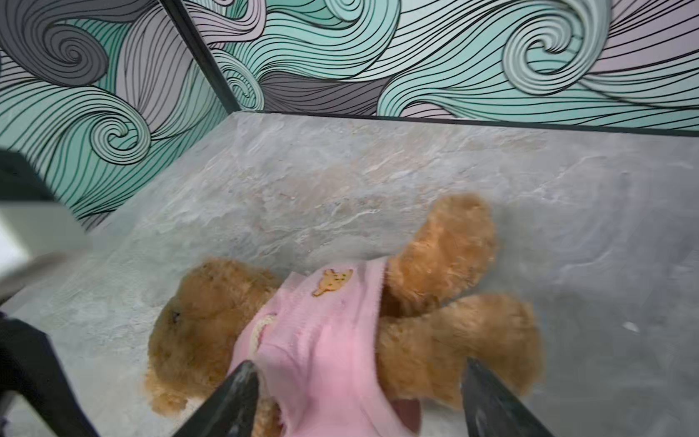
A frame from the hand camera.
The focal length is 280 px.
### Range to the spot at (368, 240)? Reply in plain English.
Measured from the camera, the spot at (368, 240) is 35.3 cm away.

### Range to the spot at (452, 290)? Reply in plain English.
Measured from the camera, the spot at (452, 290) is 22.0 cm away.

### Range to the spot at (604, 335)? Reply in plain English.
Measured from the camera, the spot at (604, 335) is 22.2 cm away.

### Range to the spot at (529, 173)? Reply in plain English.
Measured from the camera, the spot at (529, 173) is 34.8 cm away.

### Range to the spot at (254, 144)? Reply in plain English.
Measured from the camera, the spot at (254, 144) is 60.6 cm away.

